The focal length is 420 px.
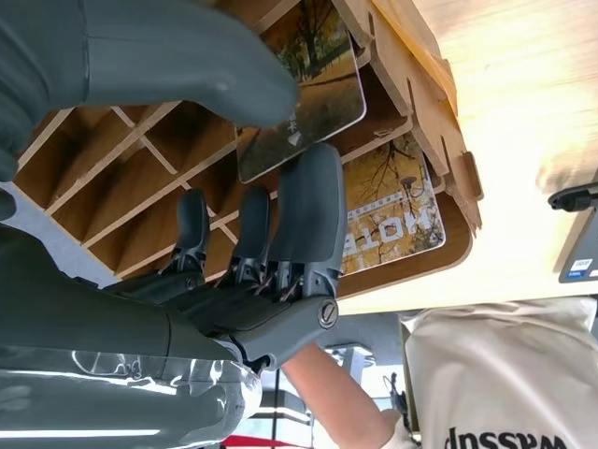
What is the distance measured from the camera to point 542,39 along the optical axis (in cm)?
22.5

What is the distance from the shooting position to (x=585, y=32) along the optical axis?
0.719 ft

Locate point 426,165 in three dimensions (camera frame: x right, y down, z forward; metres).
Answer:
(0.047, -0.022, 0.152)

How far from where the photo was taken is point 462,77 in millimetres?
250

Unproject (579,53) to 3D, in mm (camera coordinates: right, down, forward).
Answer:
(158, -96, 231)

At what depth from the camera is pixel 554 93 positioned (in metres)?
0.254

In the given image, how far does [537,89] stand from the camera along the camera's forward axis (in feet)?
0.830

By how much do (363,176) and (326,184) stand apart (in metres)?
0.035

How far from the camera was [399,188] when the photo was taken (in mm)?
155

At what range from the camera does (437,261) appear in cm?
16.4

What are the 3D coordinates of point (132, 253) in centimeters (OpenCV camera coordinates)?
(-10.0, 1.8, 25.2)

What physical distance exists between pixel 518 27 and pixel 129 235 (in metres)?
0.254

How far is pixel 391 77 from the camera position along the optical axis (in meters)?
0.128

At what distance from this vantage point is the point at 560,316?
2.044 feet
